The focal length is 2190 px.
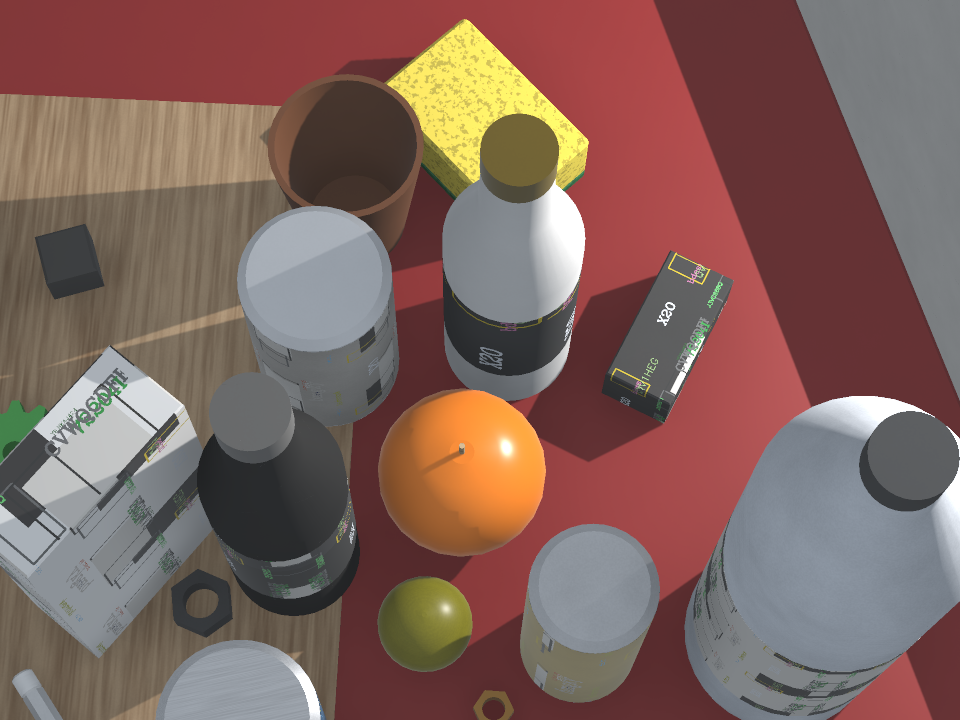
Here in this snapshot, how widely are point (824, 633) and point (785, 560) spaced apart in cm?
3.7

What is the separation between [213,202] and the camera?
1069mm

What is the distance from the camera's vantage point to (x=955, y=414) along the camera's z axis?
1040 mm

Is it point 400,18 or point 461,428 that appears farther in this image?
point 400,18

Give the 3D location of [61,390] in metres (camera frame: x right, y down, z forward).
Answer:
(-0.199, 0.014, 1.039)

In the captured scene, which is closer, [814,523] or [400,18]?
[814,523]

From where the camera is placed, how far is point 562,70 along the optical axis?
43.05 inches

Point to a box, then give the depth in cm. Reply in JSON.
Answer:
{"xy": [667, 336], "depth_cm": 101.7}

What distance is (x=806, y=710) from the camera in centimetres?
94.1

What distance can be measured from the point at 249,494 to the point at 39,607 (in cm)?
20.2

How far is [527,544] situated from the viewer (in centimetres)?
101.9

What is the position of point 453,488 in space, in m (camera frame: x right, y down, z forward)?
(-0.012, 0.056, 0.957)

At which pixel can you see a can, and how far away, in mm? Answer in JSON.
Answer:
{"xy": [322, 311], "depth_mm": 923}

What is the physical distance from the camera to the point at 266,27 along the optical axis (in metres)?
1.099

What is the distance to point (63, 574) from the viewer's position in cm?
86.9

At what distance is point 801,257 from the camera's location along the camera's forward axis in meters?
1.064

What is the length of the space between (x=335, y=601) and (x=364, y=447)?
75 millimetres

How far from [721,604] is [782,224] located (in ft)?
0.839

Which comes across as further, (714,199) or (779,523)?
(714,199)
